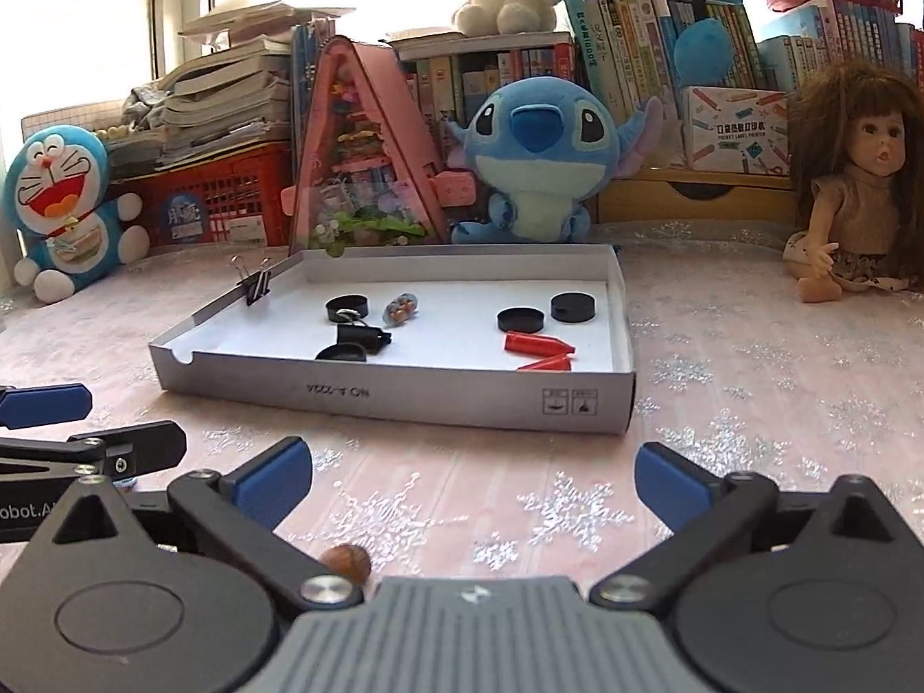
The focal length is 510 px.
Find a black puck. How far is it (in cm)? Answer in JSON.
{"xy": [524, 320], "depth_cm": 36.1}
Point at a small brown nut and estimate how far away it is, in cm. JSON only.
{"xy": [348, 562], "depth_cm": 16.3}
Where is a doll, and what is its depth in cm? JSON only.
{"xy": [867, 172], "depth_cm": 37.0}
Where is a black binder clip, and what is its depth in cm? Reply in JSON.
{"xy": [257, 283], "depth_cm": 40.7}
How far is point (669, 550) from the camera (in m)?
0.065
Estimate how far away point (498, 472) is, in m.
0.226
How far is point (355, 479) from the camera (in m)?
0.224
